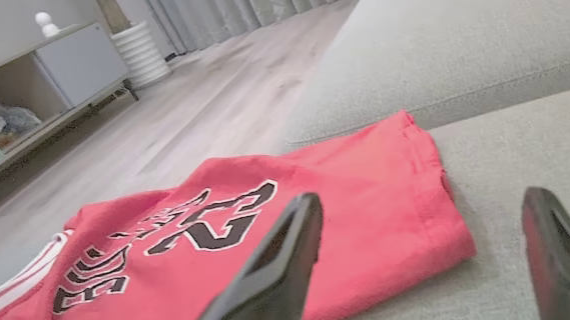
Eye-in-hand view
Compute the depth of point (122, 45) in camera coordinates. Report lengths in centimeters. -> The camera is 332.9 cm from point (122, 45).
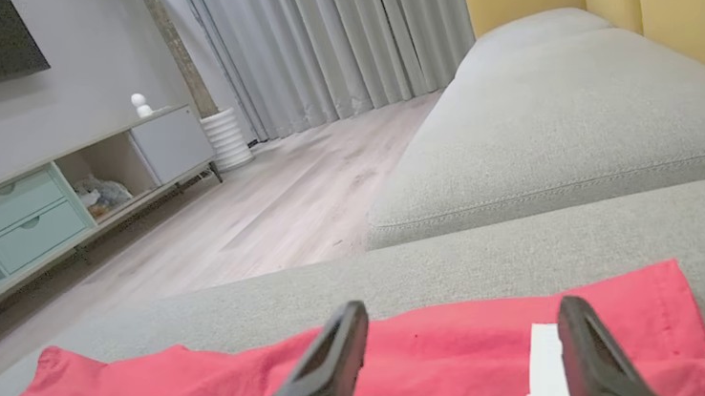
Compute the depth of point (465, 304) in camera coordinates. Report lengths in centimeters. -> The camera is 24.5 cm from point (465, 304).
